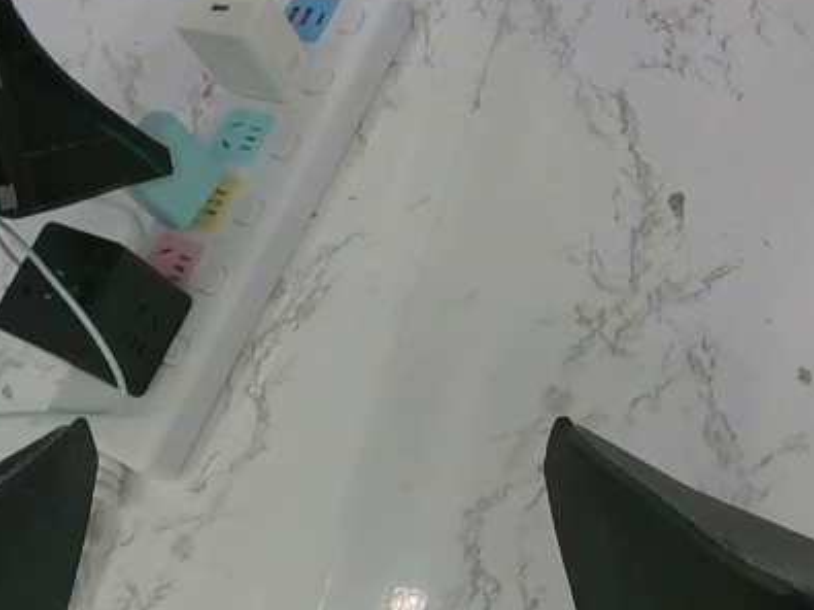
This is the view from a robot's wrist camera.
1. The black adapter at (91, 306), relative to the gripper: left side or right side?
Left!
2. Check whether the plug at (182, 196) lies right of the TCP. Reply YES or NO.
NO.
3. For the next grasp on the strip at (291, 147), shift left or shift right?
Left for the strip at (291, 147).
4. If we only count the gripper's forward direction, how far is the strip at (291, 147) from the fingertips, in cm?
Close to 27.6 centimeters.
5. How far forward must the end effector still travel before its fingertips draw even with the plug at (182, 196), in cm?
That'd be 23.6 centimeters.
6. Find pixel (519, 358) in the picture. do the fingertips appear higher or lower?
In the picture, the fingertips appear lower than pixel (519, 358).
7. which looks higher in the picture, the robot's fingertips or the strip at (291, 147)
In the picture, the strip at (291, 147) appears higher than the robot's fingertips.
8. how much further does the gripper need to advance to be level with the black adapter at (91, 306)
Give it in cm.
Looks like 16.5 centimeters.
